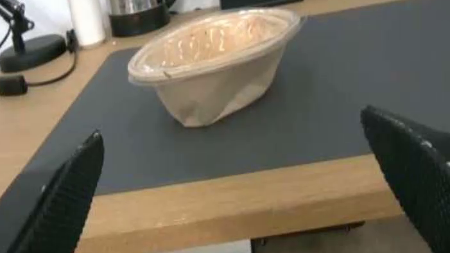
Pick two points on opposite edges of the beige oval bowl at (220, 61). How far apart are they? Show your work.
Physical span ≈ 17.0 cm
Edges: (157, 93), (299, 22)
Apparent span = √((299 − 157)² + (93 − 22)²) = 159 px
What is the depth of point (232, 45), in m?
0.425
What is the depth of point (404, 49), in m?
0.423
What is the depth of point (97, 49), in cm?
70.4
